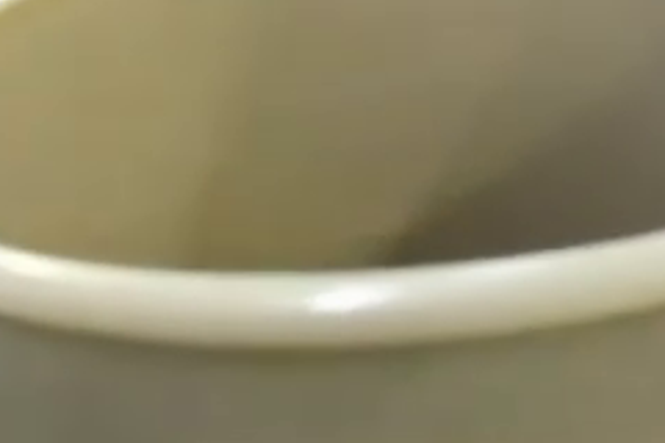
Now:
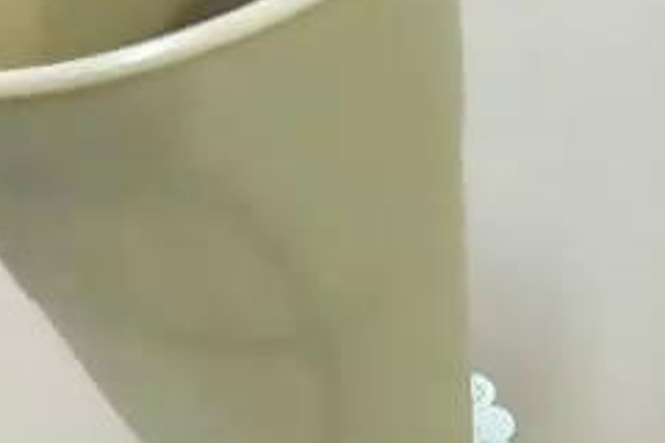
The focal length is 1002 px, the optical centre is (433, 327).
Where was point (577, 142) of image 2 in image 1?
out of view
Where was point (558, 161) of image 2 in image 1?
out of view
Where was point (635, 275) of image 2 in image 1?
out of view
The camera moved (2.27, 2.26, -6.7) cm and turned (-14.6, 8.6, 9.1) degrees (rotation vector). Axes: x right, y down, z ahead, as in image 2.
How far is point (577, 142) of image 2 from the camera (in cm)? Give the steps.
In image 1: out of view, so can't triangulate
Depth by eye: about 32.2 cm
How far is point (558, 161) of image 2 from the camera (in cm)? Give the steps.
In image 1: out of view, so can't triangulate
Depth by eye: about 31.7 cm
